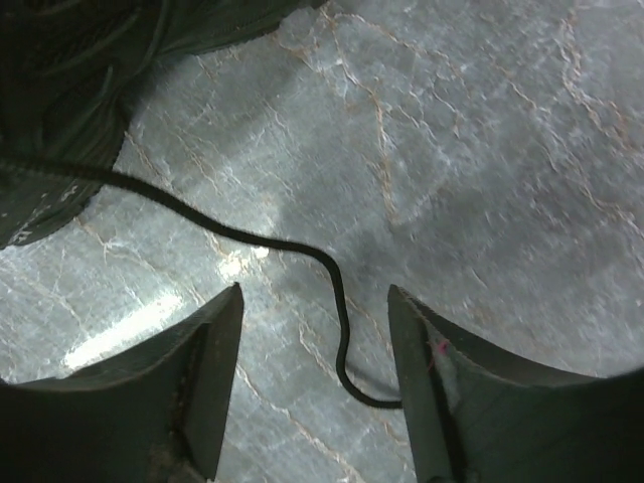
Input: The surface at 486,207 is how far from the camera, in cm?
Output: 15.2
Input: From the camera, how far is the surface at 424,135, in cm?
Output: 14.6
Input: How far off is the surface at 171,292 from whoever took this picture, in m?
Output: 0.187
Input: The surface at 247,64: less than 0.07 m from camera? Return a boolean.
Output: false
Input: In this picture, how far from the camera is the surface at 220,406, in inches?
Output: 4.5
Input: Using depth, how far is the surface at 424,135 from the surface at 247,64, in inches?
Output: 2.8
